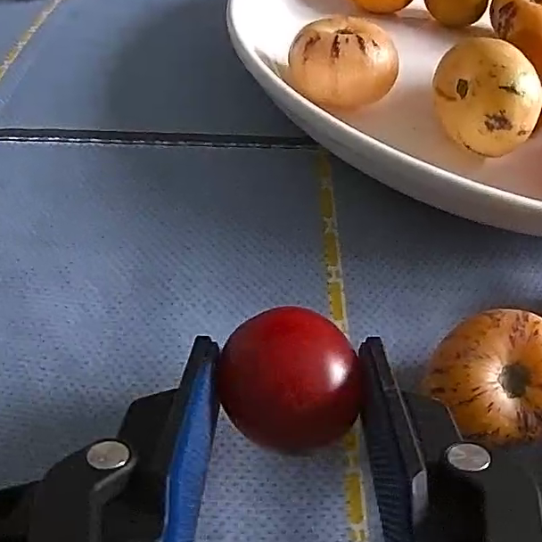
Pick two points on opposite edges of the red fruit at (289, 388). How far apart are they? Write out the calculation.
Physical span ≈ 3.2 cm
Endpoints: (289, 306), (289, 453)
Apparent span = 453 - 306 = 147 px
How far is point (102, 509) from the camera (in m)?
0.07
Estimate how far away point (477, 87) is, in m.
0.19
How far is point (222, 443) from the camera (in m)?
0.14
